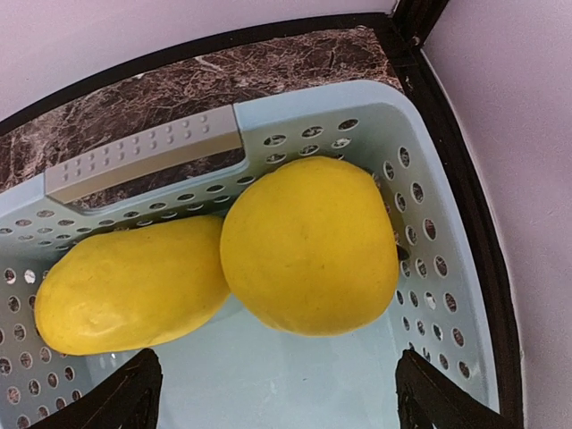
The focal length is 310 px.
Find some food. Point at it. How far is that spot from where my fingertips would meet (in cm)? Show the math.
Where the fingertips would meet: at (278, 370), depth ≈ 9.4 cm
Food: at (308, 254), depth ≈ 9.7 cm
Forward = object depth - fingertip depth = 9.7 - 9.4 = 0.3 cm
Right of the fingertips ≈ 1.0 cm
Down from the fingertips ≈ -3.9 cm
Total distance = sqrt(forward^2 + right^2 + down^2) = sqrt(0.3^2 + 1.0^2 + (-3.9)^2) = 4.0 cm
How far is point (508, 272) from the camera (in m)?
0.217
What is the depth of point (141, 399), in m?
0.078
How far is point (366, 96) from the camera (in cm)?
10.2
